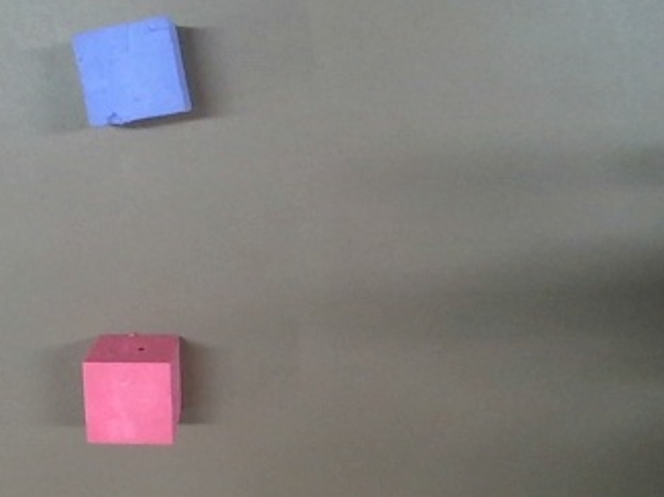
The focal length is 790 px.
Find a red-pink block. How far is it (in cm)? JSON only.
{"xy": [131, 388], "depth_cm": 53.4}
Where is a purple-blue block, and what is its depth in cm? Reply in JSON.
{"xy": [131, 72], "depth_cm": 49.1}
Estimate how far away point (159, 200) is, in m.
0.57
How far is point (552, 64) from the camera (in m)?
0.54
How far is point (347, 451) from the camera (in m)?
0.60
